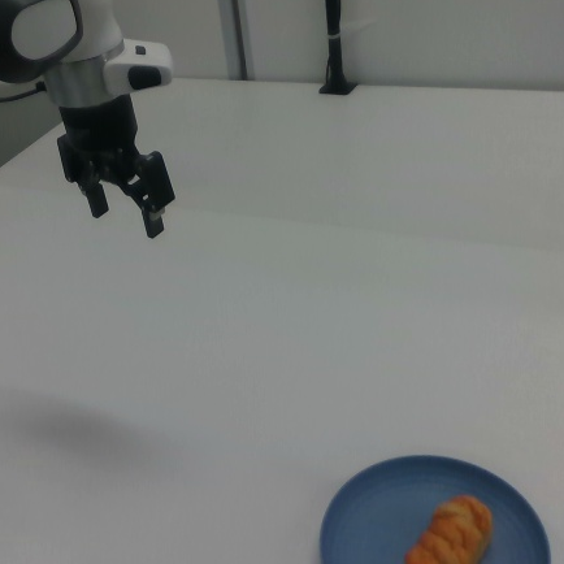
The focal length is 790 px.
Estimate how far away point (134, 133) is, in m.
0.835
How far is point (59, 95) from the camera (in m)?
0.783
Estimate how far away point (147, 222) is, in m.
0.869
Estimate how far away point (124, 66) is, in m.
0.772
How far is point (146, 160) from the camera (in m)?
0.817
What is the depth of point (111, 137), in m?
0.813
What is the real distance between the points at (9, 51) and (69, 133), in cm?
16.3
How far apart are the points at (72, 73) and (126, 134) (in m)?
0.091
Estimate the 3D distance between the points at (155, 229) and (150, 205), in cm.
3.2
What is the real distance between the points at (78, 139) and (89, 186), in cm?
10.1
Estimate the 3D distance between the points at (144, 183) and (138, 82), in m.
0.106
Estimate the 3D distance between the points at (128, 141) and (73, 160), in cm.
10.6
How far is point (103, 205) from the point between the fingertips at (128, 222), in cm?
4.4
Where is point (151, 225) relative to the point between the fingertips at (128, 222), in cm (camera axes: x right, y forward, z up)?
3.1, -4.2, -0.4
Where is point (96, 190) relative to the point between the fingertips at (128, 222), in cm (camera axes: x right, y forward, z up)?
-3.7, 0.7, 3.8
